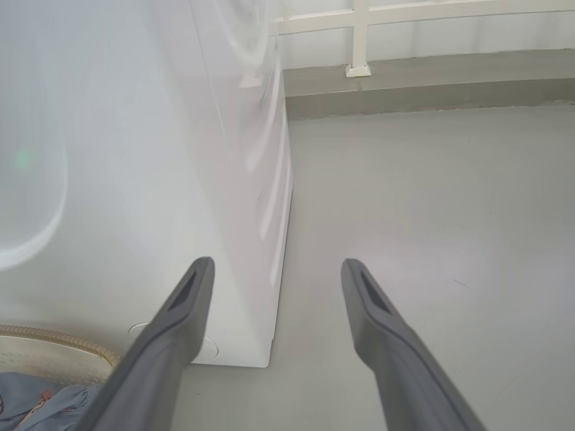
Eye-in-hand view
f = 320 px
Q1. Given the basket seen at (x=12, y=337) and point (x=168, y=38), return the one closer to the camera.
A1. Point (x=168, y=38)

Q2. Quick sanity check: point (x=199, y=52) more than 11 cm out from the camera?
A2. Yep

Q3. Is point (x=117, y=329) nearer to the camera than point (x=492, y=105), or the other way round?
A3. Point (x=117, y=329)

